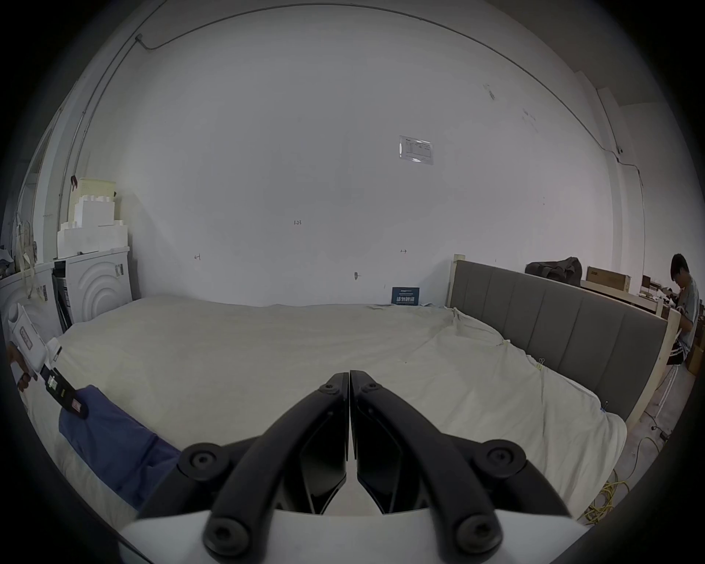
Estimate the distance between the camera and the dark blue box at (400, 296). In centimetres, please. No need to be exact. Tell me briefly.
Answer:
The depth is 124 cm.
